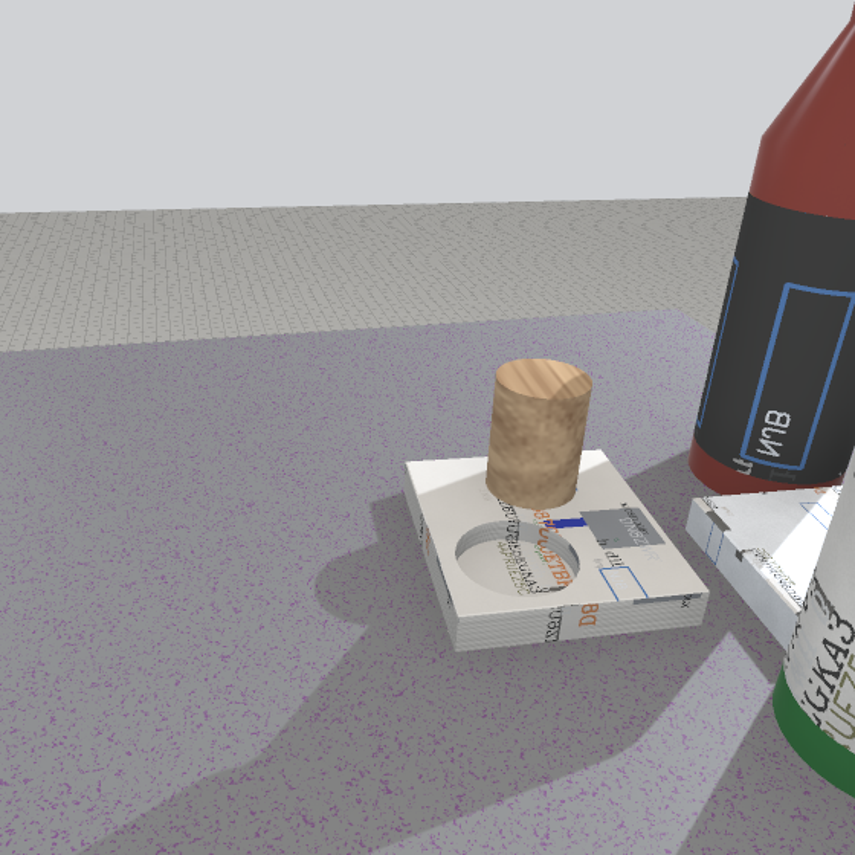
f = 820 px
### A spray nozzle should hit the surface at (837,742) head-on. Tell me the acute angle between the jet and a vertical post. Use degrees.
89 deg

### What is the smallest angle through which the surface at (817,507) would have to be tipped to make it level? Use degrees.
0 deg

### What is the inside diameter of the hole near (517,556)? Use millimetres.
46 millimeters

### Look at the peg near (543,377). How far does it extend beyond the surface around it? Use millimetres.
50 millimeters

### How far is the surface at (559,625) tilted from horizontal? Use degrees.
90 deg

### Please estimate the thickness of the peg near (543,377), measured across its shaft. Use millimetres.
38 millimeters

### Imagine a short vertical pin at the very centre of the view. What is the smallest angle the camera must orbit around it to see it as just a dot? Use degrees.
62 deg

